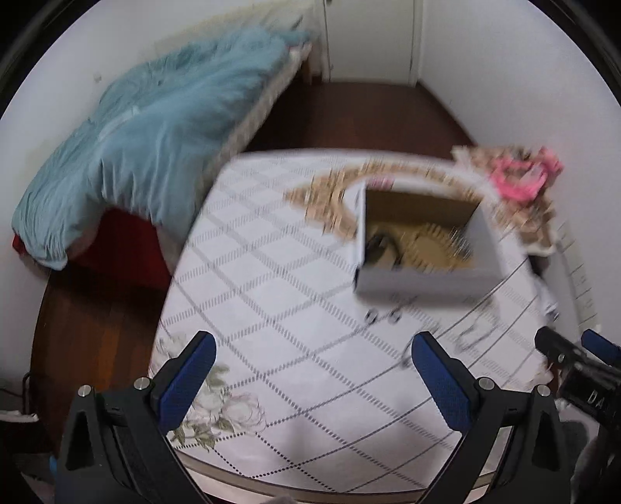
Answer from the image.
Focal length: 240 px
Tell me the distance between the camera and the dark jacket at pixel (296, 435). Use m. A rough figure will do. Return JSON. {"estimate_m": null}
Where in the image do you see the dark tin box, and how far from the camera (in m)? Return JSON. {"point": null, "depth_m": null}
How far does point (150, 296) sit from point (361, 175) (m)? A rough figure will do. Return JSON. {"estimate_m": 0.92}
In this picture, how far from the camera is point (235, 427) (m)? A rough figure will do. Return JSON. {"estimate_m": 0.22}
Where in the image do you see an open white box, and how far from the camera (in m)? Return JSON. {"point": [422, 240], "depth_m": 0.32}
At which pixel can you see the blue blanket, and how far away, in m? Return JSON. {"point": [147, 135], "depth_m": 0.30}
